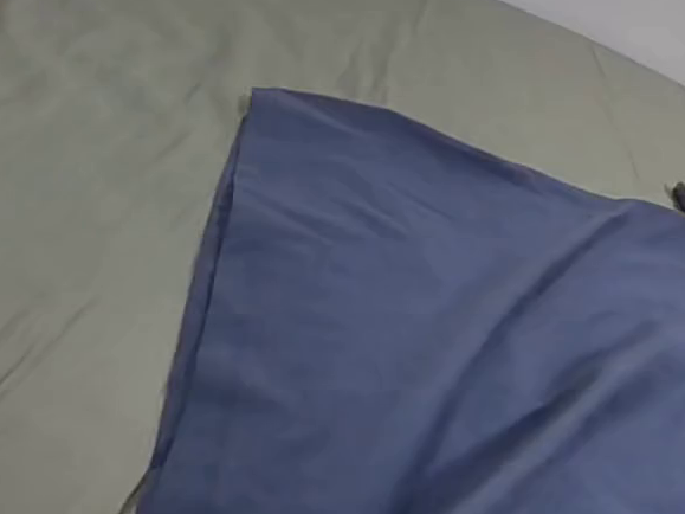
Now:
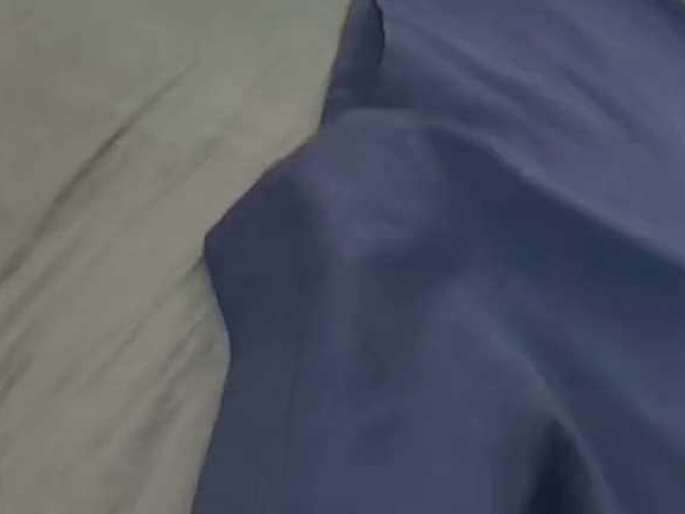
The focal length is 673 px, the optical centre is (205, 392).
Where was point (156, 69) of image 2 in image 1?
[117, 219]
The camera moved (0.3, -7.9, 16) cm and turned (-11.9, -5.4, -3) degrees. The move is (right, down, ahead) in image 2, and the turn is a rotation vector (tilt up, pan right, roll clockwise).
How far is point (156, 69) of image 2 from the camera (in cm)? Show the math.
In image 1: (117, 219)
Lens distortion: too large to triangulate
Depth by eye ≈ 14.5 cm
